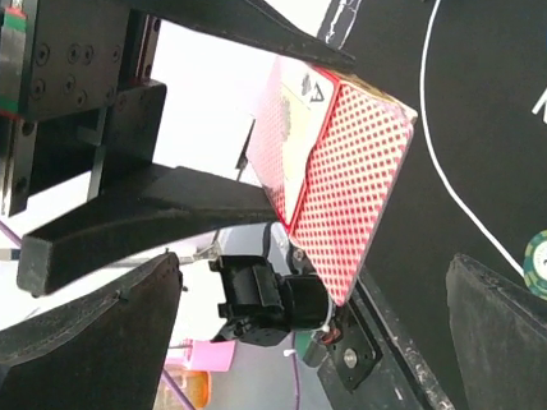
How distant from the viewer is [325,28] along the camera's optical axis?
60.7cm

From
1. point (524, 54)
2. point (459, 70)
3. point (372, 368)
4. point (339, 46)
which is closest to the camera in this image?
point (524, 54)

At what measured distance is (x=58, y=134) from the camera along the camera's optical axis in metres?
0.19

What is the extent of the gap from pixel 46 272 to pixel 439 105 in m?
0.36

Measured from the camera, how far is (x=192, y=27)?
0.17 meters

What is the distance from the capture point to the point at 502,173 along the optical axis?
37.1 centimetres

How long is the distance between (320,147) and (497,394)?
0.11 metres

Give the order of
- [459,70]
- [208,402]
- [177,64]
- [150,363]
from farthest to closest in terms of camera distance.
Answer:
[208,402] > [177,64] > [459,70] > [150,363]

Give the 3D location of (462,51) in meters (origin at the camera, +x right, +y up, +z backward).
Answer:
(0.161, 0.131, -0.412)

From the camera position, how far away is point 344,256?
0.16m

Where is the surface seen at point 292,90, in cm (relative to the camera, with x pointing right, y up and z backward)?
(0.8, 5.1, -22.0)

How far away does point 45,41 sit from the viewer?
14.6 cm

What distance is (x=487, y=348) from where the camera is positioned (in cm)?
10.9

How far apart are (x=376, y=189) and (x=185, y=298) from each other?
336 millimetres

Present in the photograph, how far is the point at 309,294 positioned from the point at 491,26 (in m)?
0.31

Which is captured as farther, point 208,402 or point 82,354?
point 208,402

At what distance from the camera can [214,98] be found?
0.71 metres

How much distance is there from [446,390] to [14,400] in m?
0.41

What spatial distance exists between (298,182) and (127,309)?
0.333 ft

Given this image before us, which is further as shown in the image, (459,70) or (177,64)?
(177,64)

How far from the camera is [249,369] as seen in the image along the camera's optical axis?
2.500 feet

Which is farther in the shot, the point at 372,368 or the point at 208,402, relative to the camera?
the point at 208,402

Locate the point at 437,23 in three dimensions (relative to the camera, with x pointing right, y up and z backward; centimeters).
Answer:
(14.8, 16.4, -43.8)
